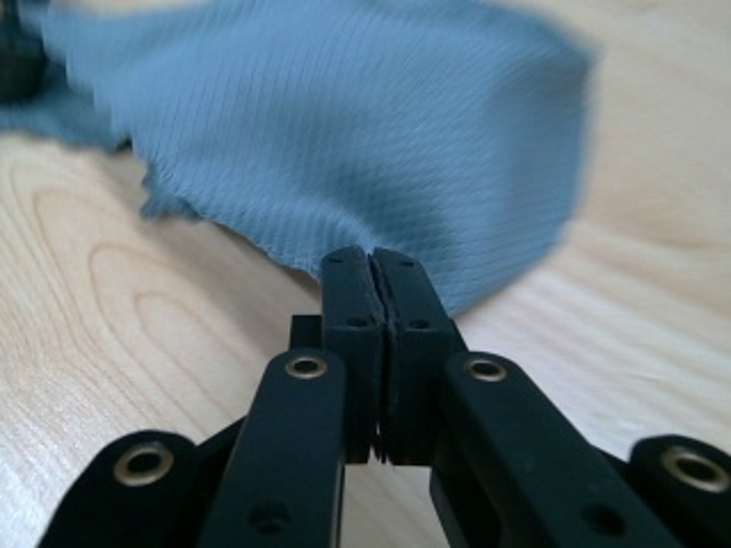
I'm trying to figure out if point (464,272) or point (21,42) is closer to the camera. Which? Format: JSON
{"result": "point (464,272)"}
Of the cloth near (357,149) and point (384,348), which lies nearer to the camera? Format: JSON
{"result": "point (384,348)"}
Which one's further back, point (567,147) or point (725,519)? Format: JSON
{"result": "point (567,147)"}
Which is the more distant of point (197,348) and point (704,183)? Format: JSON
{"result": "point (704,183)"}
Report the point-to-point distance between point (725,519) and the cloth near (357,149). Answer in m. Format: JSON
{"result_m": 0.108}
